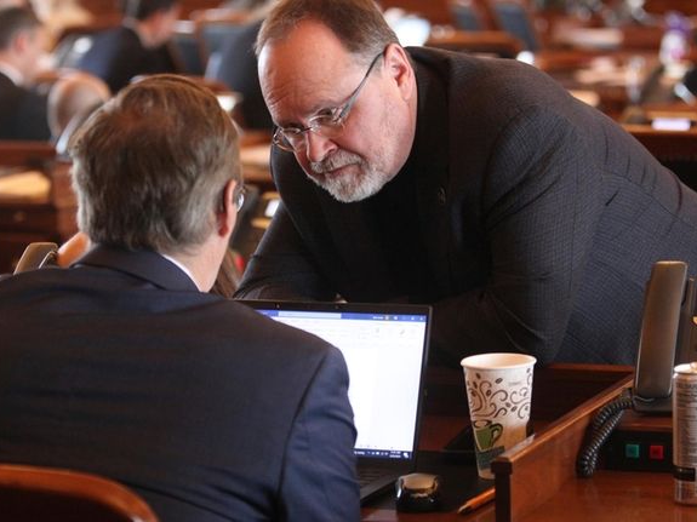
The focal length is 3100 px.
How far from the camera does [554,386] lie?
443cm

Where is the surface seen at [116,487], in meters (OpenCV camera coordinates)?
(-0.20, 0.20, 2.68)

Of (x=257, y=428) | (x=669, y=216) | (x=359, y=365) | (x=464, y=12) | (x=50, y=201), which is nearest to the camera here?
(x=257, y=428)

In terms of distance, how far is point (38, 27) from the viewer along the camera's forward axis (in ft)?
42.6

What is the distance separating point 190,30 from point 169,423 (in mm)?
17225

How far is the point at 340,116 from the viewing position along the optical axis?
177 inches

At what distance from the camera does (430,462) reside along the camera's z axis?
414 cm

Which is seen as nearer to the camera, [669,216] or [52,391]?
[52,391]

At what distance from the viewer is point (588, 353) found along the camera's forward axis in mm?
4761

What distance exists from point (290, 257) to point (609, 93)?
28.9ft

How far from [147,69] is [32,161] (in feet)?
15.8

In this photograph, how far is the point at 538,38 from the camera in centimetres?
1981

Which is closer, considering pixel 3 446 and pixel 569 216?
pixel 3 446

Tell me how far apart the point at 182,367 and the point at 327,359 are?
0.54ft

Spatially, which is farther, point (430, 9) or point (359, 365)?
point (430, 9)

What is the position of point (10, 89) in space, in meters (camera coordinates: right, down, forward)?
(-1.37, -0.70, 12.57)

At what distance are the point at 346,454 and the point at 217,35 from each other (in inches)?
645

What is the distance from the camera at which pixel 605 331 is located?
4773 mm

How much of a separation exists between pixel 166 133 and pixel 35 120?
9.28 m

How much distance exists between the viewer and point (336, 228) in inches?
195

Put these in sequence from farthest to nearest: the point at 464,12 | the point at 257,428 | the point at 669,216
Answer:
the point at 464,12
the point at 669,216
the point at 257,428

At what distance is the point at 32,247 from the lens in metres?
4.53

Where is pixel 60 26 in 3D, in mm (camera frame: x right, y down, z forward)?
(-2443, -1992, 26214)
